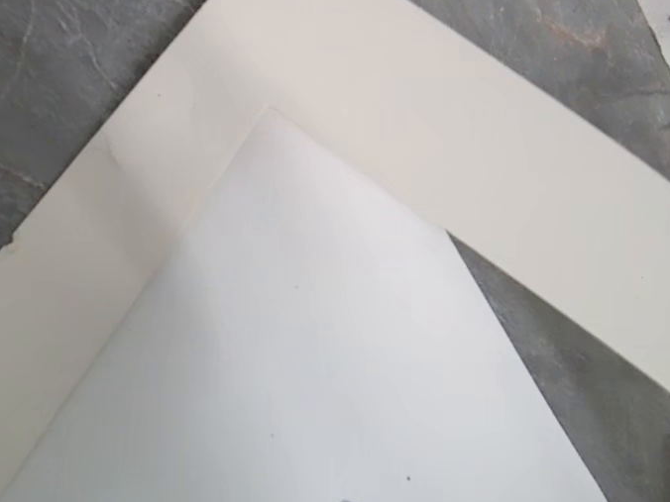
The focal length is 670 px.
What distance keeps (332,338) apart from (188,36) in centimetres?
7.8

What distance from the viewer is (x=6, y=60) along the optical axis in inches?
4.35

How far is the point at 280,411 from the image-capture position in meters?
0.16

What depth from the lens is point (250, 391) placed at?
0.499ft

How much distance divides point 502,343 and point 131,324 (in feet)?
0.49

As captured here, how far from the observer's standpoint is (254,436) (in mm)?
152

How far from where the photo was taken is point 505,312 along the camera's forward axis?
25.4 centimetres

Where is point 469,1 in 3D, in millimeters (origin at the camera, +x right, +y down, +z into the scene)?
(47, -88, 268)

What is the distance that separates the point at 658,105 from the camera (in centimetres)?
43.2

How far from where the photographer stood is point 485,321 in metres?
0.24

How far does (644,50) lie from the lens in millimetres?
428

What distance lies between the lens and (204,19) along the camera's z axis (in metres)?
0.15

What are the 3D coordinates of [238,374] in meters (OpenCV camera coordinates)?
(-0.022, 0.025, 0.150)

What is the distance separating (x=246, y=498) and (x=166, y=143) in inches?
2.84

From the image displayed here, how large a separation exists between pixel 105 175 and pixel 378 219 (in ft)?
0.30

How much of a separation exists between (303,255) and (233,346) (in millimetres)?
32

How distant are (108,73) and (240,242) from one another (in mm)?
47

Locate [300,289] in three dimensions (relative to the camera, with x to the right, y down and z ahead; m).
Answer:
(-0.010, 0.008, 0.170)
